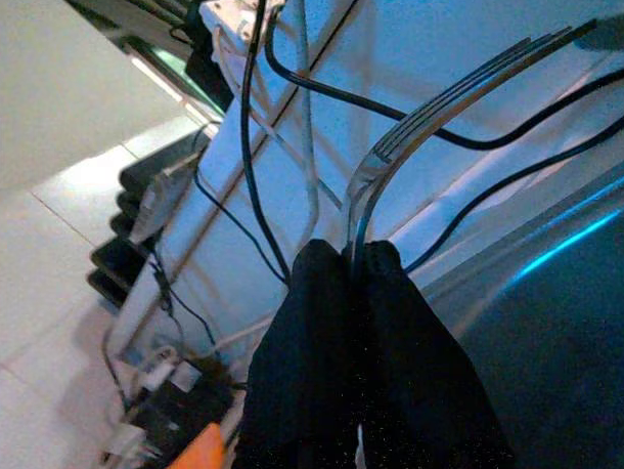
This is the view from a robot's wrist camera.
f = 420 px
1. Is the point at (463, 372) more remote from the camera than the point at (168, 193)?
no
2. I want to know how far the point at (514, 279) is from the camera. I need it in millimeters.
258 millimetres
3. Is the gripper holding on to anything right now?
Yes, it is holding a metal fork between its two black fingers.
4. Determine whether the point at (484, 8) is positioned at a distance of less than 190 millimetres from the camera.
no
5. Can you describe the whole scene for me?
Two black gripper fingers hold a metal fork over a pale, bluish-lit surface crossed by black and white cables. Off to the left is a light tiled floor, with some dark objects near the edge of the surface. A dark, shiny surface with a bright blue streak of light is on the right, and a bit of orange shows at the bottom.
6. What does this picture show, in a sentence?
A black two-fingered gripper holds a fork above a pale surface with several cables running across it.
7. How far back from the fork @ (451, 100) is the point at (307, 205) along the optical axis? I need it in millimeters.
330 millimetres
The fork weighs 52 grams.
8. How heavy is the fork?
52 grams
